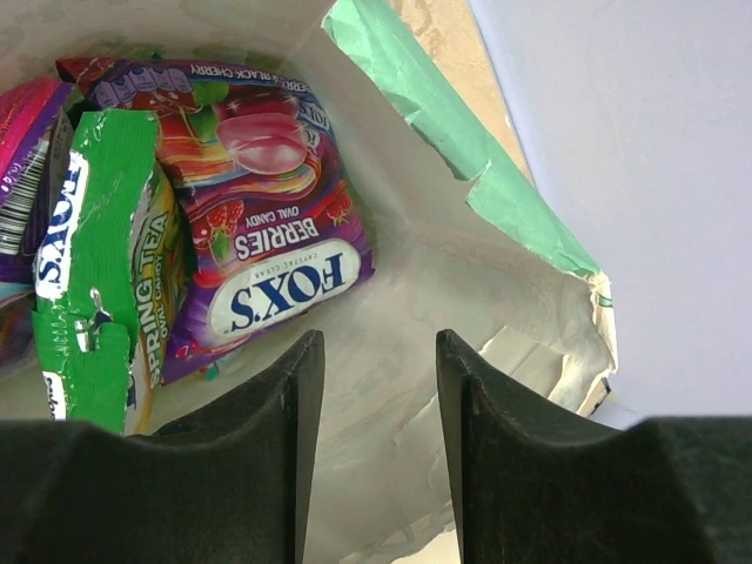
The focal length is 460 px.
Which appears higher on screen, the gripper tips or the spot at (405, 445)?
the gripper tips
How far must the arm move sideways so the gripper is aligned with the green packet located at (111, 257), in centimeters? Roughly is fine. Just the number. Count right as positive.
-8
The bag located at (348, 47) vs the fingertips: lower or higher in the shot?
higher
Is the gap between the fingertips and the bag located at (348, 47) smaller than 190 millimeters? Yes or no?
yes
